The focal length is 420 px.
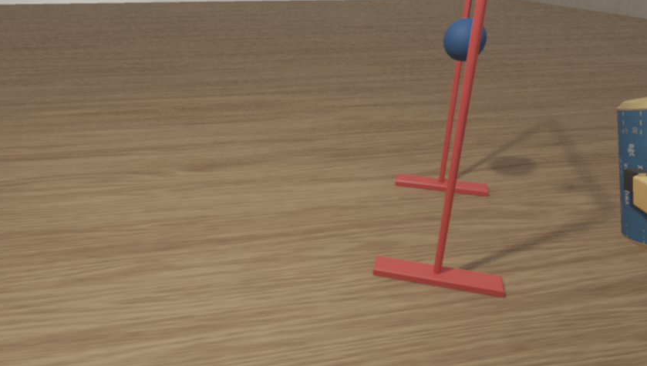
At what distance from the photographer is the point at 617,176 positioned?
2.606 feet

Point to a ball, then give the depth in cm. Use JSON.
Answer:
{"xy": [461, 39], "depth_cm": 54.8}

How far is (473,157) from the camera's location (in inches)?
34.30

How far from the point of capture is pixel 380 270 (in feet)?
1.77

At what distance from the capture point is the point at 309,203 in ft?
2.33

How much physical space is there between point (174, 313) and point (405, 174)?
1.531ft

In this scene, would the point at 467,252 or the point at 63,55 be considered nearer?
the point at 467,252

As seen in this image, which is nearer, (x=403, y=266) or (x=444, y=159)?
(x=403, y=266)

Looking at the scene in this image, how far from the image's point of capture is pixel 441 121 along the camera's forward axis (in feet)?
3.49

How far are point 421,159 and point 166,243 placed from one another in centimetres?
51.8

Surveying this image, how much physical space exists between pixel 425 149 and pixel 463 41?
38.1 centimetres

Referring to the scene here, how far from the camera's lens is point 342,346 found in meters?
0.45

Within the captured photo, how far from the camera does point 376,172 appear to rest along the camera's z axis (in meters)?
0.81

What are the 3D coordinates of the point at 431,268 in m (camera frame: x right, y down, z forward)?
(0.140, 0.111, 0.541)

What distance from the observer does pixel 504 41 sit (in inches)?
82.46

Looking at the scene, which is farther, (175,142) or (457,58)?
(175,142)

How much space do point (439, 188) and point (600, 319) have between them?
32.0 centimetres

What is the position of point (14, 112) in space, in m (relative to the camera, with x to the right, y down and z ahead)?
(-0.829, -0.188, 1.124)
